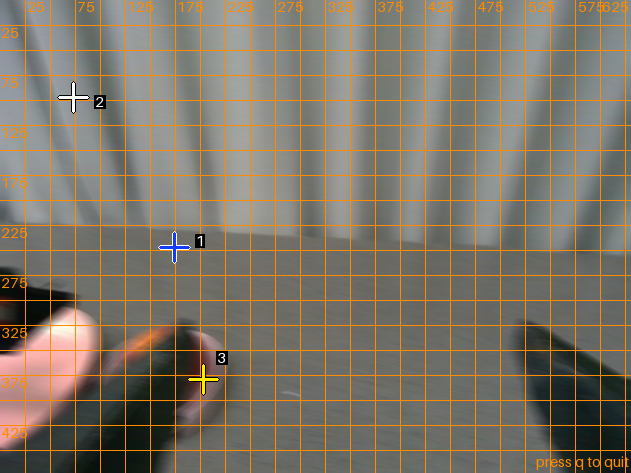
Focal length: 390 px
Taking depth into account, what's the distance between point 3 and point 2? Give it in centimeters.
around 49.2 cm
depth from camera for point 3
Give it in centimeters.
around 41.7 cm
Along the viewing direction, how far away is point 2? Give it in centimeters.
around 60.8 cm
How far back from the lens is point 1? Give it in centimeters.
around 70.7 cm
